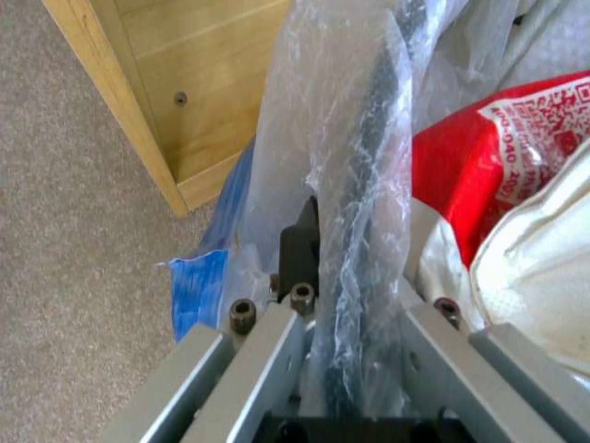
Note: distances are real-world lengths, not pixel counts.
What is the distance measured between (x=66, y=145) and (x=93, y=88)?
68 mm

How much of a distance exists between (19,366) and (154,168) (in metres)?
0.251

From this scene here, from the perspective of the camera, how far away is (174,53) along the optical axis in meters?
0.350

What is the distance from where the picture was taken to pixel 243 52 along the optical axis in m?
0.373

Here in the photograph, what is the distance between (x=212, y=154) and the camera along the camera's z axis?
33.0cm

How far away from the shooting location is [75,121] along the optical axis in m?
0.387

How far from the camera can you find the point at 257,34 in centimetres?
38.5

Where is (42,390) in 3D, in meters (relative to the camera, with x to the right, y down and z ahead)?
(-0.283, 0.141, 0.333)

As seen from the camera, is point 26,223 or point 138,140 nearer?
point 138,140

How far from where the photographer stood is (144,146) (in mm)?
229

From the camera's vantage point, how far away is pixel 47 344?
1.118 feet

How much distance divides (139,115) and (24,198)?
281mm

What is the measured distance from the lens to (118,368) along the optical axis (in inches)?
13.81

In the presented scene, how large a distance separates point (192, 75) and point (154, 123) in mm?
63

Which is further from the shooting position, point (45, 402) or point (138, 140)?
point (45, 402)

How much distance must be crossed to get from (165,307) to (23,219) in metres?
0.186

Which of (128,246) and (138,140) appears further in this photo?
(128,246)

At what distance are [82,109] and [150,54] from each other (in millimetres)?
129

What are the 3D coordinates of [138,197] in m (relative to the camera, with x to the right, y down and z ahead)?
(-0.201, -0.025, 0.386)

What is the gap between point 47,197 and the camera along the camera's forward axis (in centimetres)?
36.6

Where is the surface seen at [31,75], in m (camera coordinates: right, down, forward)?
(-0.343, -0.145, 0.388)
